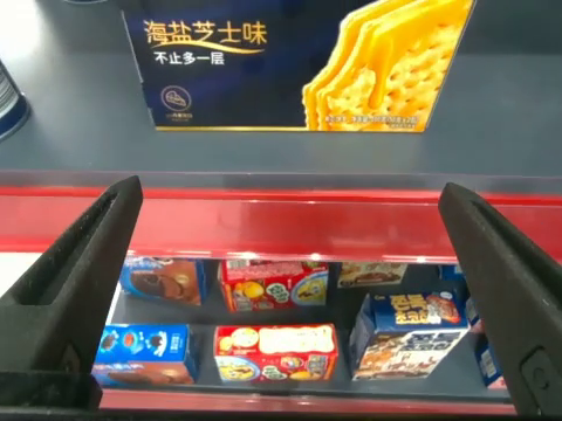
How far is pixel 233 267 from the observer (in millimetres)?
497

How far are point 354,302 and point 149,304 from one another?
29.7 centimetres

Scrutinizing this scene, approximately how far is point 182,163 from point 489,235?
0.145 meters

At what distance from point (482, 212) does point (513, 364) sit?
0.136 feet

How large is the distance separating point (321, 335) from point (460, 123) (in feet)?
1.002

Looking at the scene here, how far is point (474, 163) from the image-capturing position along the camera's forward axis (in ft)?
0.661

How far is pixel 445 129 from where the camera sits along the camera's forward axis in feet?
0.722

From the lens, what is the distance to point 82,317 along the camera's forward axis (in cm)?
8.3

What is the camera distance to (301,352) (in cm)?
43.5

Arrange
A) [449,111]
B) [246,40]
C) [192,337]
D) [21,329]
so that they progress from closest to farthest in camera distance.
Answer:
[21,329] → [246,40] → [449,111] → [192,337]

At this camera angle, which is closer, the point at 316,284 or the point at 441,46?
the point at 441,46

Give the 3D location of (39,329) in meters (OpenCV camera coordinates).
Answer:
(-0.046, 0.022, 0.069)

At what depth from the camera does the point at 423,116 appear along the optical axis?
20.8 cm

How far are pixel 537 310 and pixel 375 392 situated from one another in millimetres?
457

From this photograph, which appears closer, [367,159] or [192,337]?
[367,159]

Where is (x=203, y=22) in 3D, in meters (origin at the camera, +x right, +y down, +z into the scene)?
(-0.034, -0.083, 0.168)

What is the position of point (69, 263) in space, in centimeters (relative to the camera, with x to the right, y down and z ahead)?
(-5.0, 1.2, 8.7)

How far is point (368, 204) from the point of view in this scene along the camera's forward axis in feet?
0.623

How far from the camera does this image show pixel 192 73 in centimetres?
18.6

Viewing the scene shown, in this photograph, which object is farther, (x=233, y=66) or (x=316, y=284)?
(x=316, y=284)

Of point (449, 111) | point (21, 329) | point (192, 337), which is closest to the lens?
point (21, 329)

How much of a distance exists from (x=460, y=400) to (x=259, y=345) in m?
0.266

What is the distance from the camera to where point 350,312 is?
55.1cm
